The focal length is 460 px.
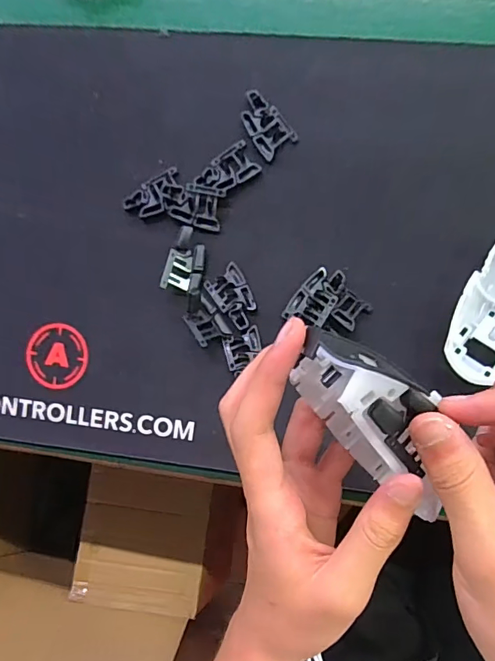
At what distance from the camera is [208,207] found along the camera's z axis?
0.365 metres

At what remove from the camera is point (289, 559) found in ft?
0.588

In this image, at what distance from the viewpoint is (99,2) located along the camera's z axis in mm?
450

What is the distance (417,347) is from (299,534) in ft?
0.572

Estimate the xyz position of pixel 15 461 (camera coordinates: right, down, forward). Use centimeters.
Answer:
(-37.7, 23.4, 75.0)

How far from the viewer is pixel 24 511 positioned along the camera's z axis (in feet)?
2.471

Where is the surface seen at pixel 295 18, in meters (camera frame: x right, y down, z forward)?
(0.038, -0.198, 0.414)

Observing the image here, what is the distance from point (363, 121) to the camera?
36.9 centimetres

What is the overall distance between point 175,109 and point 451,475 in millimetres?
328

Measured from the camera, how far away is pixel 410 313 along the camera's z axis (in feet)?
1.065

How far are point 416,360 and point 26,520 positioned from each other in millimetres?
733

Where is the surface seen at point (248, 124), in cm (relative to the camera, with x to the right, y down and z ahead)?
(0.4, -12.2, 37.6)

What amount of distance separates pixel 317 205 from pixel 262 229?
0.137 ft

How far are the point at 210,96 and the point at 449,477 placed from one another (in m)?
0.319

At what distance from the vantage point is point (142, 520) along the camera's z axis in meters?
0.632

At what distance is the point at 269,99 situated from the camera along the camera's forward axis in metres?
0.378

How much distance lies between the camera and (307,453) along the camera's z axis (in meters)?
0.235
